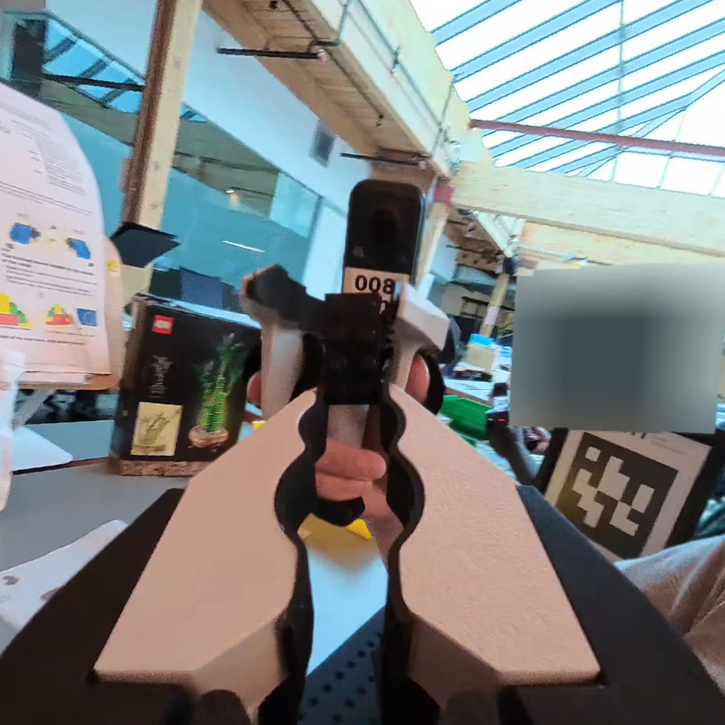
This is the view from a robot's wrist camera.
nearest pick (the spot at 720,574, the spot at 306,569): the spot at 306,569
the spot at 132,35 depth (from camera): 445 centimetres
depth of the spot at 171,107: 341 centimetres
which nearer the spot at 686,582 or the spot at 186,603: the spot at 186,603
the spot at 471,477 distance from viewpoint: 9 centimetres
